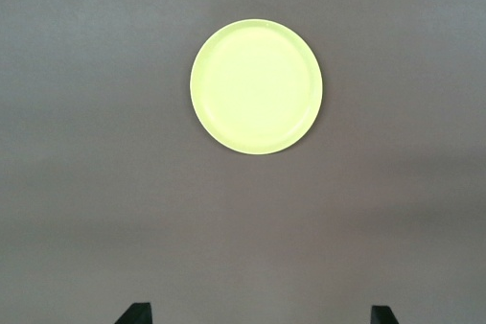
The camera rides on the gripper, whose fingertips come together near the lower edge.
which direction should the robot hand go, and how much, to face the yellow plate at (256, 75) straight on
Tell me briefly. Go 33mm left and 164mm up.
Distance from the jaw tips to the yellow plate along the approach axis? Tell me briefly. 381mm in the pointing direction.
